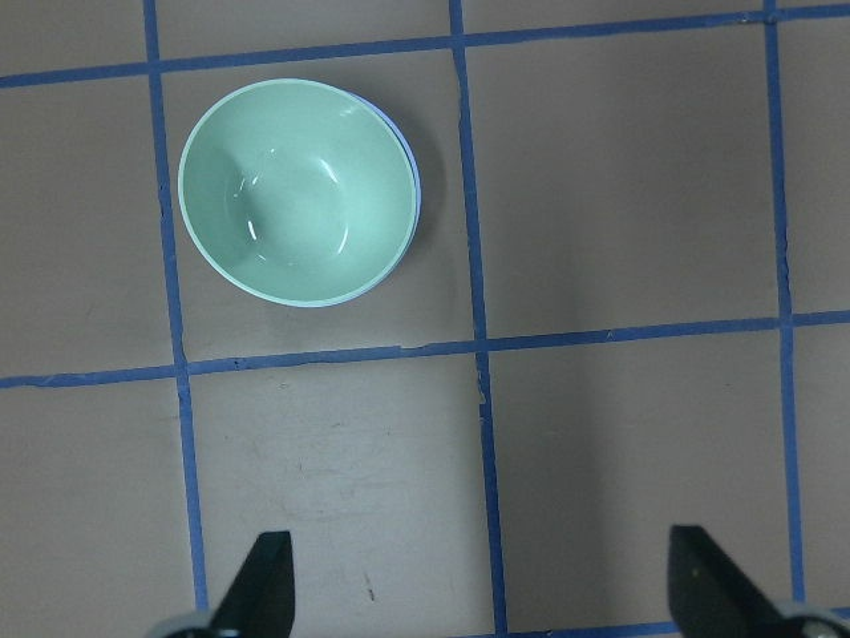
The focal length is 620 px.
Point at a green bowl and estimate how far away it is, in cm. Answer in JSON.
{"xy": [299, 192], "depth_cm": 48.3}
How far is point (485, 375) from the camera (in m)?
0.503
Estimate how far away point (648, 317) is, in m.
0.494
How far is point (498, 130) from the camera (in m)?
0.488
